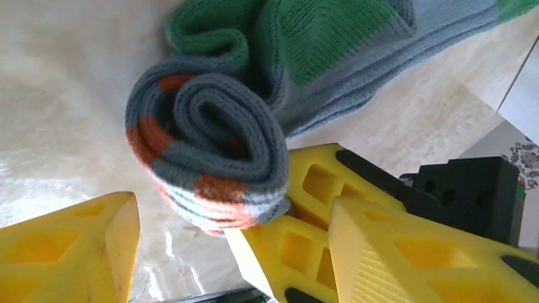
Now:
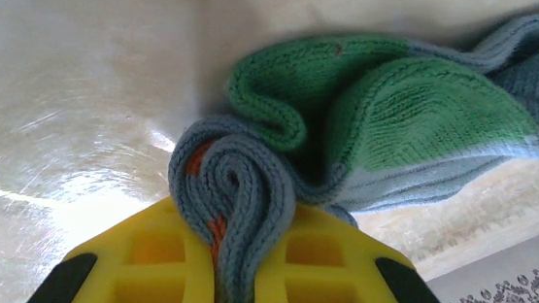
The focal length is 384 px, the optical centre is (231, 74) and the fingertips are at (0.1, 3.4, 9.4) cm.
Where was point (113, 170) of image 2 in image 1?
[35, 148]
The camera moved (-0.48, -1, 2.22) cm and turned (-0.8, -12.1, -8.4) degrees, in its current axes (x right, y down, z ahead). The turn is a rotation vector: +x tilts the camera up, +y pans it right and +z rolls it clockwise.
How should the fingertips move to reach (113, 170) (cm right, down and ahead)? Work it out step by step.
Same point in image 1: (35, 148)
Lens distortion: small
Corrected for the turn = (35, 148) rotated by (0.8, 12.1, 8.4) degrees = (121, 115)
Shift in y = 115 − 170 = -55 px
Pixels from centre = 115 − 74 = 41 px
Depth = (focal length × move down − pixels from centre × move ahead) ÷ shift = (384 × (-1) − 41 × 2.22) ÷ (-55) = (-384 − 91.02) ÷ (-55) = -475.02 ÷ (-55) = 8.6 cm
Right of the camera = (x − centre x) × depth ÷ focal length = (113 − 231) × 8.6 ÷ 384 = -2.6 cm
Down from the camera = (y − centre y) × depth ÷ focal length = (170 − 74) × 8.6 ÷ 384 = 2.1 cm
Offset = (right, down, depth) − fingertips = (-2.6, 2.1, 8.6) − (0.1, 3.4, 9.4) = (-2.7, -1.3, -0.8) cm
Would closing now pinch that exact spot? maybe
